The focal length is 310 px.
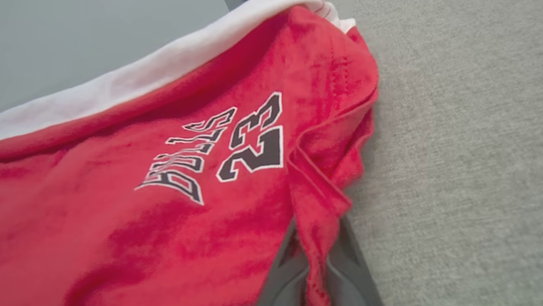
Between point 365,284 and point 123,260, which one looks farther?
point 123,260

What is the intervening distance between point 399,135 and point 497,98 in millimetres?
40

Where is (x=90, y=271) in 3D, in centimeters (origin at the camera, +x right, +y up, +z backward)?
(-5.4, -3.6, -9.6)

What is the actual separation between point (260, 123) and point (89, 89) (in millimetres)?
91

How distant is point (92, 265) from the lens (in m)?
0.097

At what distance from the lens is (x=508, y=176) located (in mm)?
86

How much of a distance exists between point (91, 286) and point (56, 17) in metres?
0.760

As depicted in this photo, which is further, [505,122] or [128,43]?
[128,43]

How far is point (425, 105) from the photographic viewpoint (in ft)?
0.391

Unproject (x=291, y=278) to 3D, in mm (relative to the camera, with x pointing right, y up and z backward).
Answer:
(5, -30, -71)

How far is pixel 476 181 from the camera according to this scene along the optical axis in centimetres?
8.8

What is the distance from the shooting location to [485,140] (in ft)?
0.321

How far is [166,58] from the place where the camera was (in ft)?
0.488

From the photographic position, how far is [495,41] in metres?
0.134

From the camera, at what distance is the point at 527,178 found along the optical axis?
83 mm

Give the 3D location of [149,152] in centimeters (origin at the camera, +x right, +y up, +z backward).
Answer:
(-5.1, 0.0, -13.9)

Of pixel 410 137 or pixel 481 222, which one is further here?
pixel 410 137

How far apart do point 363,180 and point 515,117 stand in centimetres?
5.8

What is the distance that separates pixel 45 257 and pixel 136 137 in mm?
59

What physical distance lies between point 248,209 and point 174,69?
0.273 feet

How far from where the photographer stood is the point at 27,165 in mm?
157

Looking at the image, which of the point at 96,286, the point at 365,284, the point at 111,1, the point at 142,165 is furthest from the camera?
the point at 111,1

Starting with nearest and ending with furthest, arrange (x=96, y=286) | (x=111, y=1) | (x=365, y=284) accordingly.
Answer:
1. (x=365, y=284)
2. (x=96, y=286)
3. (x=111, y=1)
